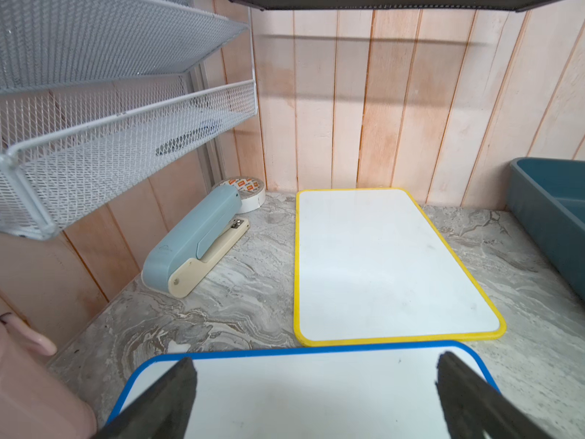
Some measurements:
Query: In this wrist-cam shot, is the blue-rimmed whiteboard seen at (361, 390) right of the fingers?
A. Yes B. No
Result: A.
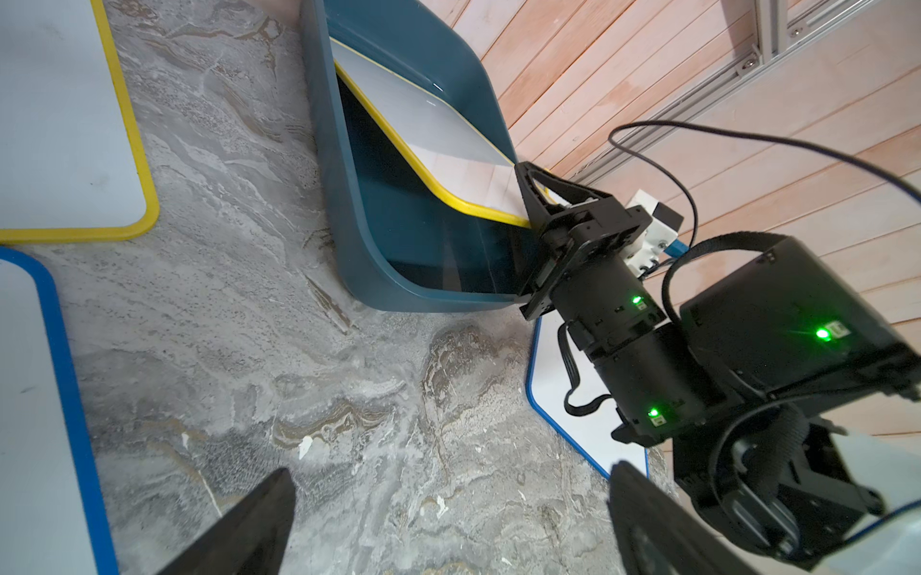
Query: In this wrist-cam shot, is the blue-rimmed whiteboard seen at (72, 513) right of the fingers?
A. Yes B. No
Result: B.
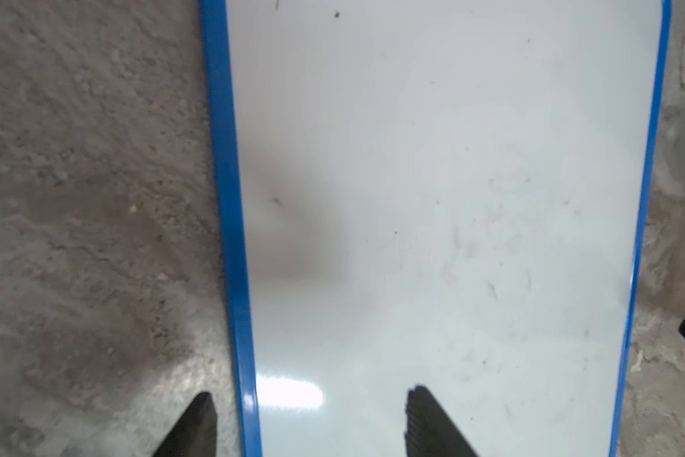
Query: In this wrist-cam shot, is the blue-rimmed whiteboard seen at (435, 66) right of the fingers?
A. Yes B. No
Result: A.
